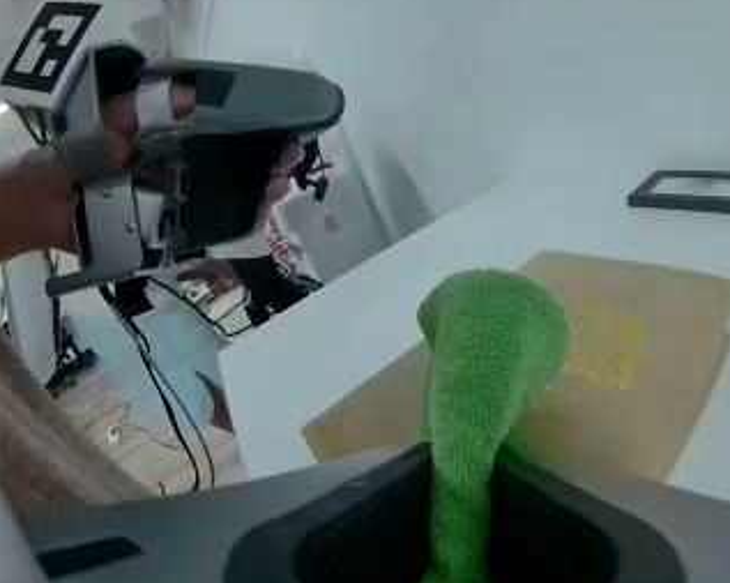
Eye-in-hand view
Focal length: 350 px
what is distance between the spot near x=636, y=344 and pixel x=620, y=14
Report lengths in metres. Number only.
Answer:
0.474
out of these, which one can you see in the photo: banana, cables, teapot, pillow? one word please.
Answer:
cables
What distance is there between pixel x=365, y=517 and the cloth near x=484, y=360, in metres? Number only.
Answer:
0.051
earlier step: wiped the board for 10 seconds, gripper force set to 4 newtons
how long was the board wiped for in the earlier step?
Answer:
10 seconds
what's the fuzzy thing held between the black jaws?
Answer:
it's a green cloth.
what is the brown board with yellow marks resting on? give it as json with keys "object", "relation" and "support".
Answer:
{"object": "brown board", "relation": "on", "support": "white table"}
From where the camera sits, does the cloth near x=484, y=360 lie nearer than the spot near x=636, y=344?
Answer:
yep
